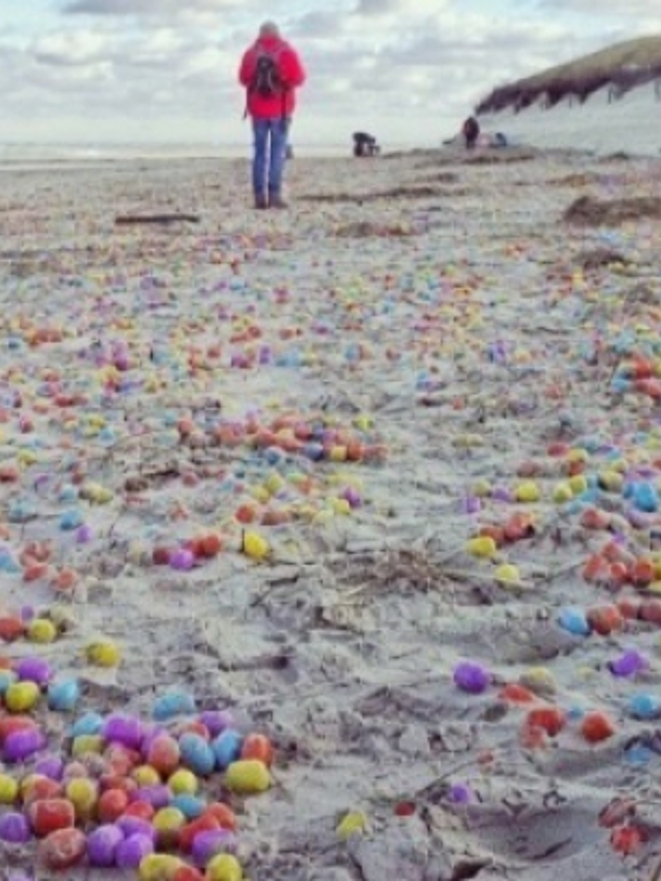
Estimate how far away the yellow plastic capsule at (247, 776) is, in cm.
251.8
